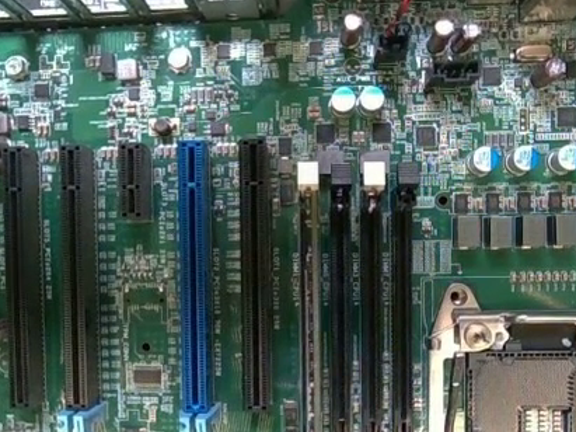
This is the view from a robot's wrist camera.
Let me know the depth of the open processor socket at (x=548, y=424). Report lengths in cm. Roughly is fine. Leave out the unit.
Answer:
18
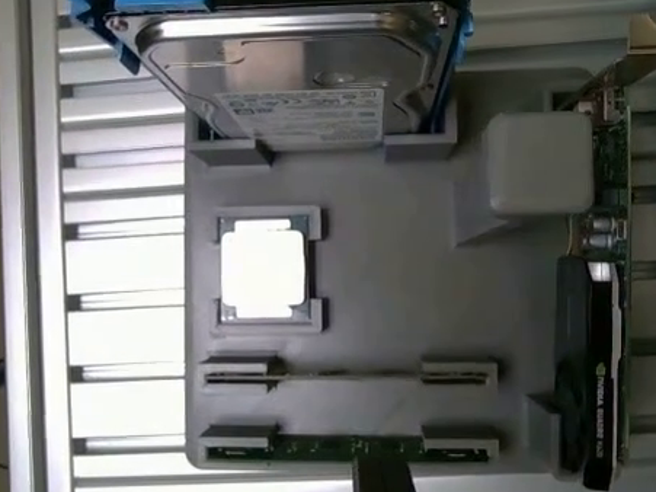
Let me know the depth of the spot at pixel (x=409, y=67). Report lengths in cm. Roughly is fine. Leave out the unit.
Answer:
19
